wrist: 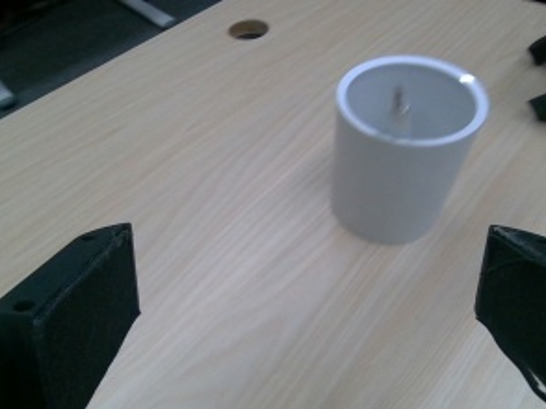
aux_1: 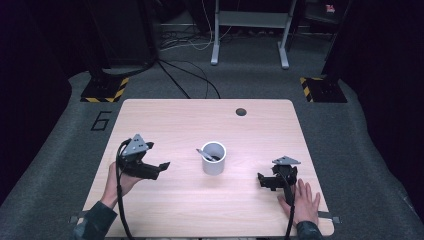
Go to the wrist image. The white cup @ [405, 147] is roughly 80 millimeters across.
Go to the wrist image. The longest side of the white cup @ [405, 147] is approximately 126 millimeters.
